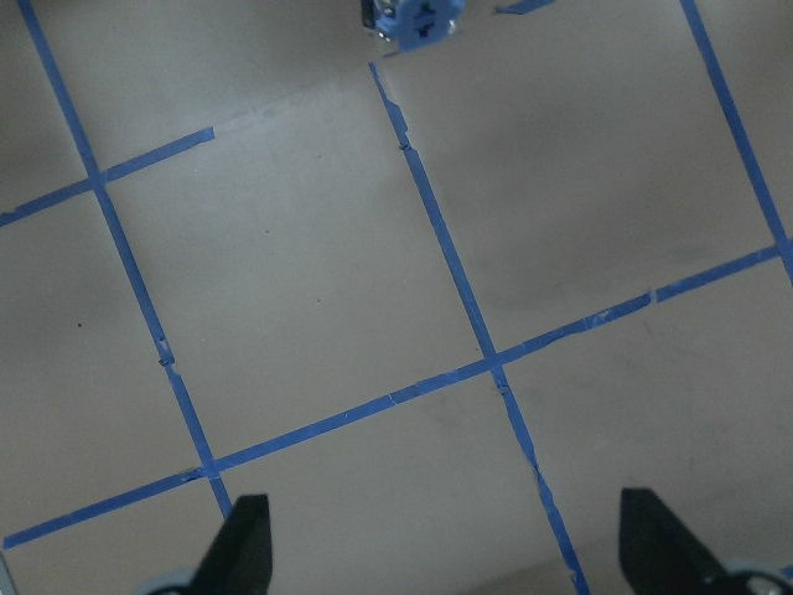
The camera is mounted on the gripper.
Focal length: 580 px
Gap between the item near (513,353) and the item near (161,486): 25.3 centimetres
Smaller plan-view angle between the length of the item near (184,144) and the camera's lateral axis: 22 degrees
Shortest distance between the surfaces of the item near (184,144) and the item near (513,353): 28.0 centimetres
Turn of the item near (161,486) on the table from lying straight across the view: 21 degrees
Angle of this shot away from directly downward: 3 degrees
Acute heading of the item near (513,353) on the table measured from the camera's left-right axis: 23 degrees
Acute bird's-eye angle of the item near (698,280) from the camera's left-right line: 22 degrees
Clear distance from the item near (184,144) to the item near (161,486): 23.7 centimetres
